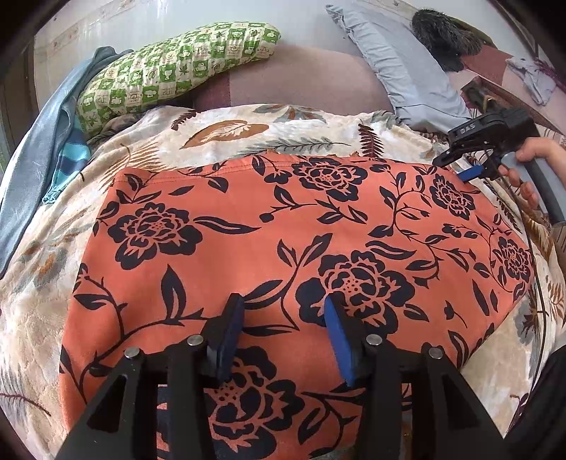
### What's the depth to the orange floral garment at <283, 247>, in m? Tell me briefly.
I'd say 0.151 metres.

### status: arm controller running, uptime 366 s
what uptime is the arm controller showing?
366 s

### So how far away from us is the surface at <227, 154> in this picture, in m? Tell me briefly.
It's about 0.291 metres away.

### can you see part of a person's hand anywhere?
yes, there's a hand at the right edge holding a dark device.

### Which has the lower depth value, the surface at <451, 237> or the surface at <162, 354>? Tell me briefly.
Pretty sure it's the surface at <162, 354>.

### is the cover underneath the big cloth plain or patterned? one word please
patterned

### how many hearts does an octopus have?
an octopus has three hearts.

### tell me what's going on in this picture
an orange cloth with a black flower print is spread out over a pale cover with a leaf pattern. behind it are a green patterned pillow and a light blue one, with some bluish cloth draped on the left. black gripper fingers reach in from the bottom, and a hand holds another dark device on the right.

